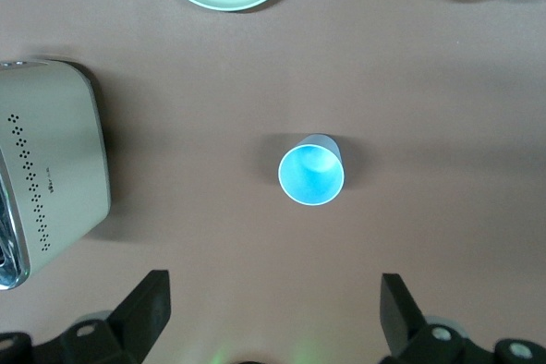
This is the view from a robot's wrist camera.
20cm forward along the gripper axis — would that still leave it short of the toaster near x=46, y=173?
Yep
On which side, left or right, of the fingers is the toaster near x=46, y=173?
left
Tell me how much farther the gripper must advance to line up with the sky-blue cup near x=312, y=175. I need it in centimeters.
33.6
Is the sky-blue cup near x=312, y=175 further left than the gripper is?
Nope
